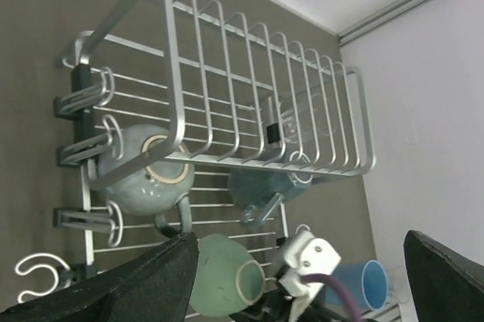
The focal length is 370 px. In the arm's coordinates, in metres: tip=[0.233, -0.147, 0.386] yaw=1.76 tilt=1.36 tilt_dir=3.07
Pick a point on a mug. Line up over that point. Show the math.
Mug: pixel (229, 282)
Going straight down, the gripper lands at: (39, 295)
Gap right in the image ≈ 0.126 m
Gap up in the image ≈ 0.014 m
Image right, in the arm's axes = (cos(yaw), sin(yaw)) = (cos(1.76), sin(1.76)) = (-0.188, 0.982)
Image up, in the arm's axes = (-sin(yaw), cos(yaw)) = (-0.982, -0.188)
Move = gap right × image right + gap up × image up = 0.126 × (-0.188, 0.982) + 0.014 × (-0.982, -0.188) = (-0.037, 0.121) m
Target = tip + move = (0.233, -0.147) + (-0.037, 0.121) = (0.196, -0.026) m
Distance to move = √((-0.037)² + 0.121²) = 0.127 m
Lined up already (within 0.02 m)? 0.127 ≥ 0.02, so no
